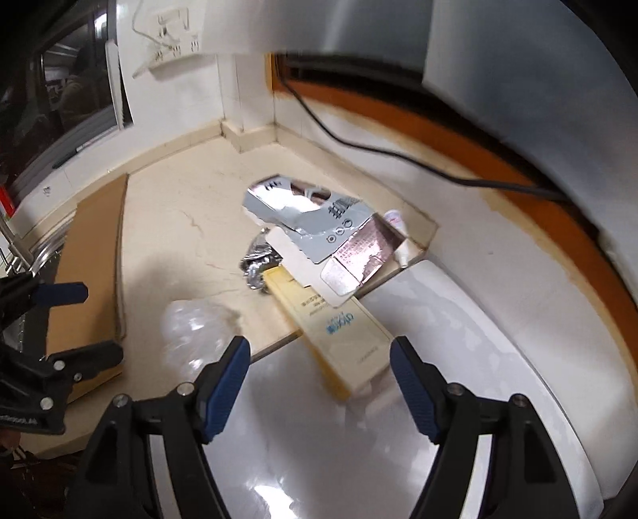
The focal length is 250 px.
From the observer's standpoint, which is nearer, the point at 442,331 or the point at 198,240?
the point at 442,331

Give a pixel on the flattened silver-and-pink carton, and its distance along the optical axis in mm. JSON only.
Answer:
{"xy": [319, 224], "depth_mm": 191}

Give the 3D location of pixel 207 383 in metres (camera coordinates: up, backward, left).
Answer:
(-0.040, -0.074, 0.041)

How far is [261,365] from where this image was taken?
19.4 centimetres

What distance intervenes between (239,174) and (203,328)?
30.5 centimetres

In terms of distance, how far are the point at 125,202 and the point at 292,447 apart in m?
0.49

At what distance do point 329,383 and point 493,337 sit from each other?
18.4 centimetres

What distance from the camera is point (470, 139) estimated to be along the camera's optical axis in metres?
0.16

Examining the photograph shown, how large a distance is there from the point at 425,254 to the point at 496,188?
14.1 cm

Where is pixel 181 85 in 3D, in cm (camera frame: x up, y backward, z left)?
(43.1, -36.3, 32.0)

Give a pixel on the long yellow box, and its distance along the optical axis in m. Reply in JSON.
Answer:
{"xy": [339, 331], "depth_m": 0.171}

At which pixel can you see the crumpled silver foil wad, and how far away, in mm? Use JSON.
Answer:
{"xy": [255, 266], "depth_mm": 210}

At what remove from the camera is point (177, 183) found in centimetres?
37.5

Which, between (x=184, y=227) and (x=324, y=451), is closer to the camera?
(x=324, y=451)

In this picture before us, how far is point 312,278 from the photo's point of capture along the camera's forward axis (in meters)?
0.19

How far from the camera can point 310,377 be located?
0.19 metres

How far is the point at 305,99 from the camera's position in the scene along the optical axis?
319 mm

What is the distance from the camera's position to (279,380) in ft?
0.61

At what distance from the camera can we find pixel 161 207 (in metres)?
0.33
